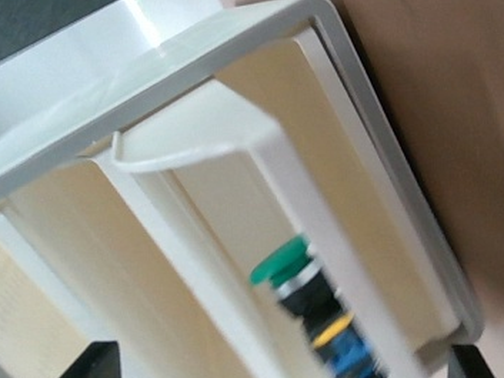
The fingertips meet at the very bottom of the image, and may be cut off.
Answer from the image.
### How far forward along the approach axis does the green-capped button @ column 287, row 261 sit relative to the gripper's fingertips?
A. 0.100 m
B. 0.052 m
A

